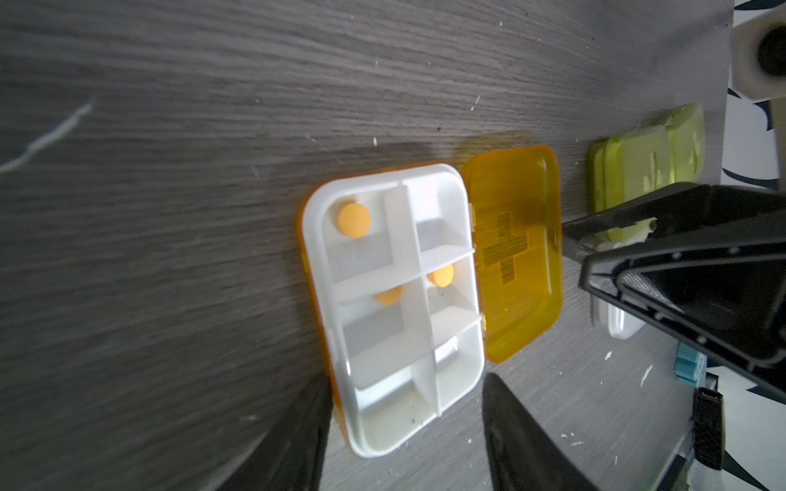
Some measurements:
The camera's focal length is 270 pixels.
Question: How far left or right should I steer the arm to line up with the lid at [511, 179]? Report lengths in cm.
Answer: Probably 5.4 cm to the right.

Question: To aim the TCP right at the lid at [511, 179], is that up or down in the image?
Answer: I'd say up.

Question: What's the range from the camera to the lid at [511, 179]? Report lengths in cm.
Answer: About 13.3 cm.

